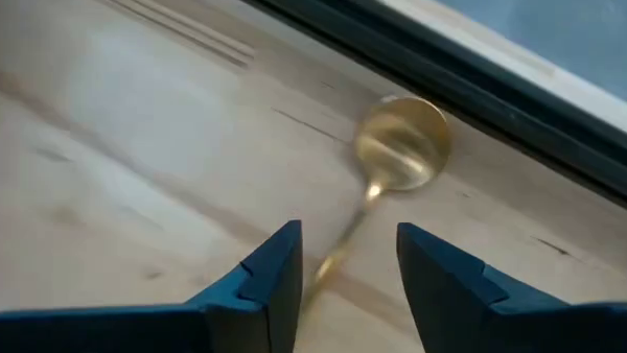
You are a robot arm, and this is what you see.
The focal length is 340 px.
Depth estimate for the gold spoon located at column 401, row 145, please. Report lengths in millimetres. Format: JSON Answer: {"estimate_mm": 138}
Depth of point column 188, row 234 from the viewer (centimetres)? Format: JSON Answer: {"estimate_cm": 15.5}
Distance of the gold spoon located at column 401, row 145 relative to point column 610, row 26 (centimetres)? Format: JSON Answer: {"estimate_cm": 13.3}
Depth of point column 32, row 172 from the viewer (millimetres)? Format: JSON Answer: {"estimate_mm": 162}
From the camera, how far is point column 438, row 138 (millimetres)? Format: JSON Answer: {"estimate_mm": 138}
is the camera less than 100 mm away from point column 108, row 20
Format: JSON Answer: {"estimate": false}
